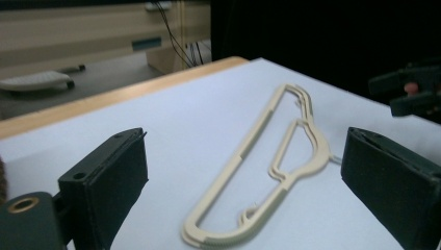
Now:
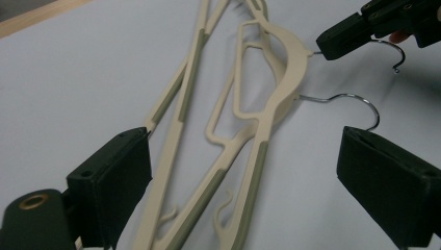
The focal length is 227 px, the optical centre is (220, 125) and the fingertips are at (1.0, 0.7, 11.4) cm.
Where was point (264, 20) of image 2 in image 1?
[310, 115]
